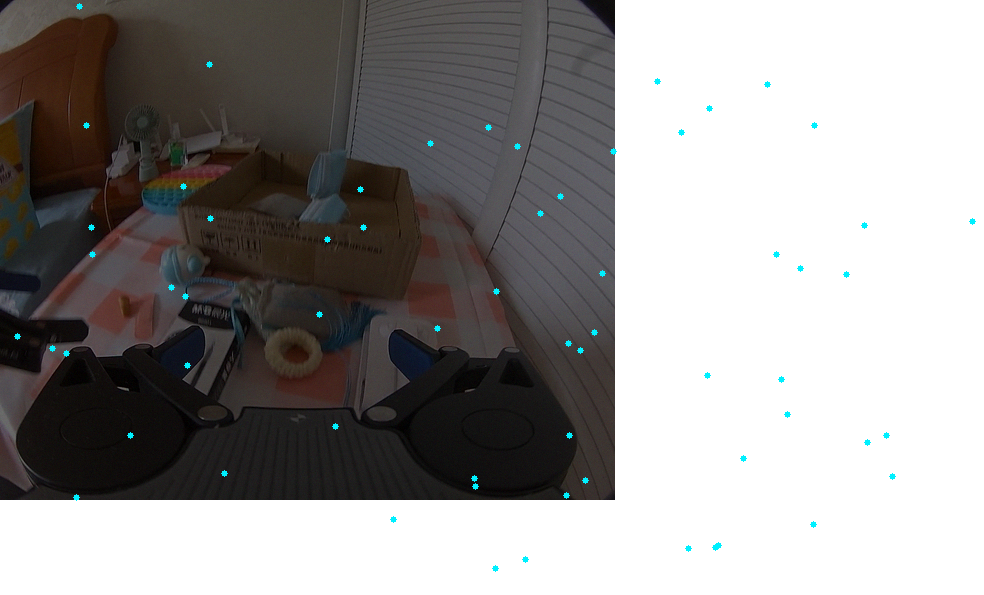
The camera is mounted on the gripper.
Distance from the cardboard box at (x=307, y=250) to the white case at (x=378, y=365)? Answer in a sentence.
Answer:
distance from the white case at (x=378, y=365) to the cardboard box at (x=307, y=250) is roughly 0.127 metres
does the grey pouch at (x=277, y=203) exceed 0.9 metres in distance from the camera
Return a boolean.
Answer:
False
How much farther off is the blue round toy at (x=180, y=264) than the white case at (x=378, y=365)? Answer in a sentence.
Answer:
Along the optical axis, the blue round toy at (x=180, y=264) is offset behind the white case at (x=378, y=365) by 0.063 metres.
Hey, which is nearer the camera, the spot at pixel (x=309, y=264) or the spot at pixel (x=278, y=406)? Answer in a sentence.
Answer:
In the depth comparison of the spot at pixel (x=309, y=264) and the spot at pixel (x=278, y=406), the closer one is the spot at pixel (x=278, y=406).
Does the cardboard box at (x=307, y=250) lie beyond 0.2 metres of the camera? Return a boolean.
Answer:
True
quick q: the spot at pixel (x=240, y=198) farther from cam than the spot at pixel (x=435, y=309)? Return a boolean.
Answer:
True
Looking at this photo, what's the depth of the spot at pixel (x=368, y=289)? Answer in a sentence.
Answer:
The spot at pixel (x=368, y=289) lies at roughly 0.288 metres from the camera.
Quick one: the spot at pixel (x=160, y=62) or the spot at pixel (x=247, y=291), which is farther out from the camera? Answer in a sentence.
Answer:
Checking the spot at pixel (x=247, y=291) against the spot at pixel (x=160, y=62), the farther from the camera turns out to be the spot at pixel (x=160, y=62).
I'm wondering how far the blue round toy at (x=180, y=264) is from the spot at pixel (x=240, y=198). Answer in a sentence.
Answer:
The estimated distance from the blue round toy at (x=180, y=264) to the spot at pixel (x=240, y=198) is 0.193 metres.
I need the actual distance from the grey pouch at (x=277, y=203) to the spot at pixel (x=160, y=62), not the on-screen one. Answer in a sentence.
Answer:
The vector from the grey pouch at (x=277, y=203) to the spot at pixel (x=160, y=62) has a length of 0.836 metres.
